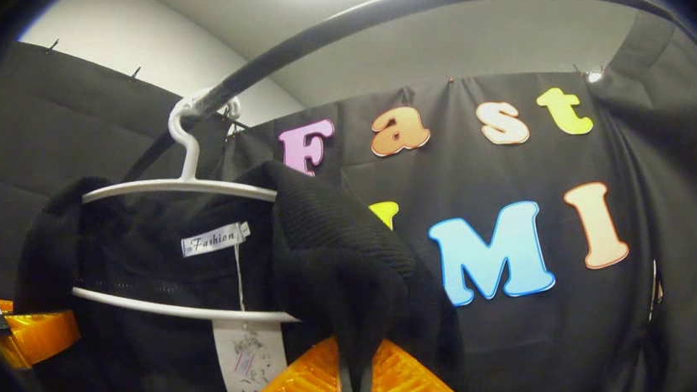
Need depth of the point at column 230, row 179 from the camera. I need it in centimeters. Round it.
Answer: around 120 centimeters
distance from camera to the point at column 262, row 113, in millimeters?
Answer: around 2454 millimeters
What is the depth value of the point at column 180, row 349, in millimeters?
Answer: around 133 millimeters
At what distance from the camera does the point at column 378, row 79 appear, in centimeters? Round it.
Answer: around 268 centimeters
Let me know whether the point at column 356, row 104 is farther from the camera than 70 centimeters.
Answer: yes
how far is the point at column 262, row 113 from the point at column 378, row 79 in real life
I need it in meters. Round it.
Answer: around 1.27 meters
